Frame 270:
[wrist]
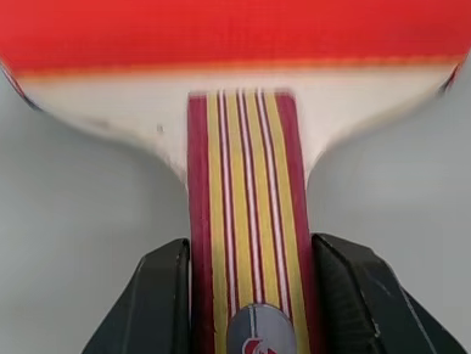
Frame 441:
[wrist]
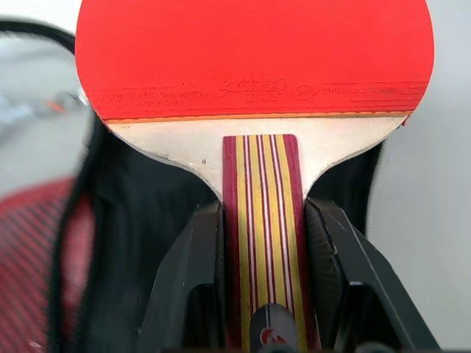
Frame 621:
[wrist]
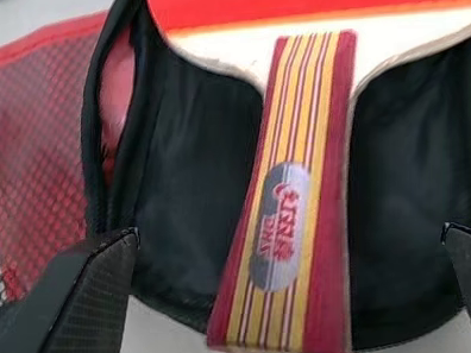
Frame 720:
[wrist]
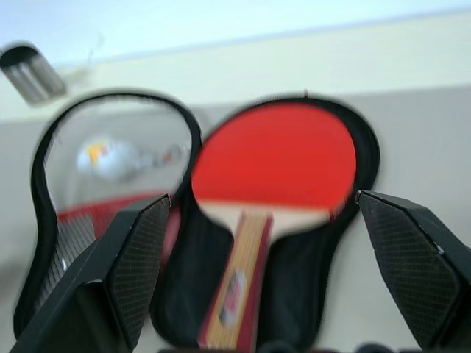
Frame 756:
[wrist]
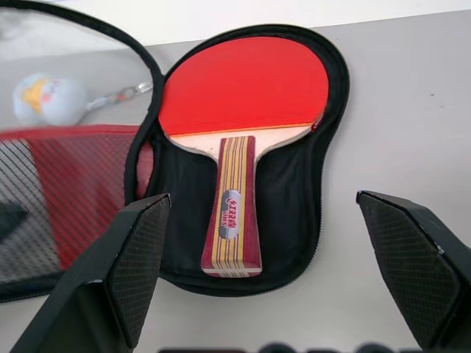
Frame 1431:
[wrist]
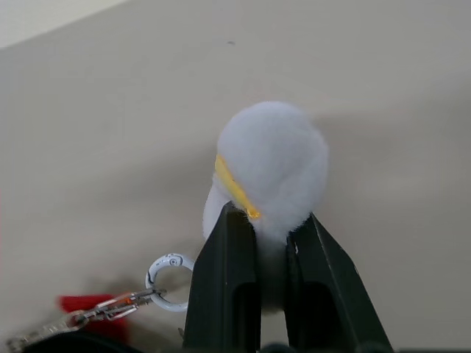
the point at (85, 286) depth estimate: 12.4 cm.
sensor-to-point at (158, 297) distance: 10.9 cm.
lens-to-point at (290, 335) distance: 6.9 cm.
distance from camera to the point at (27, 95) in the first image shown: 10.7 cm.
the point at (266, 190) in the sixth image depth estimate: 7.0 cm.
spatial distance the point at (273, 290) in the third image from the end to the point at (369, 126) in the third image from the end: 18.9 cm.
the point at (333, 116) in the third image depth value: 12.5 cm.
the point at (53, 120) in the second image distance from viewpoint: 19.2 cm.
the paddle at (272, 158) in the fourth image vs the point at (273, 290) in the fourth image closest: The point at (273, 290) in the fourth image.
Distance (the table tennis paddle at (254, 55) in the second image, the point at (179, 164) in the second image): 4.8 cm.
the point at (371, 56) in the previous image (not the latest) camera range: 28.0 cm.
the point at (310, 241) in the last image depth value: 6.7 cm.
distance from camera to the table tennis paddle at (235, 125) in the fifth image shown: 23.2 cm.
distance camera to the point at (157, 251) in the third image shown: 14.2 cm.
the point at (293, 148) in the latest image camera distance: 7.1 cm.
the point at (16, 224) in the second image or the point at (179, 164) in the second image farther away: The point at (16, 224) in the second image.
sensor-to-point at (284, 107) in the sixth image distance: 7.6 cm.
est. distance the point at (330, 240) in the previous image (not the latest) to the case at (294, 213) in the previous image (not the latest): 2.8 cm.
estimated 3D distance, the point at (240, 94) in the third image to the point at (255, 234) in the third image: 6.3 cm.
